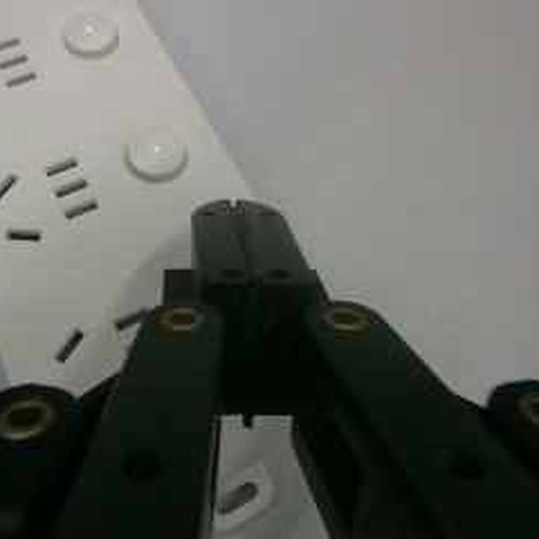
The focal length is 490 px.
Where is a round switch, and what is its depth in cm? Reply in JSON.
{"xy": [93, 39], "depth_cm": 13.4}
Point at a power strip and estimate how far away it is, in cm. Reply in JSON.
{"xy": [79, 160], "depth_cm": 12.3}
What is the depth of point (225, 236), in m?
0.095
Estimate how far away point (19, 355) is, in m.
0.105
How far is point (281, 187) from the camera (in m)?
0.155
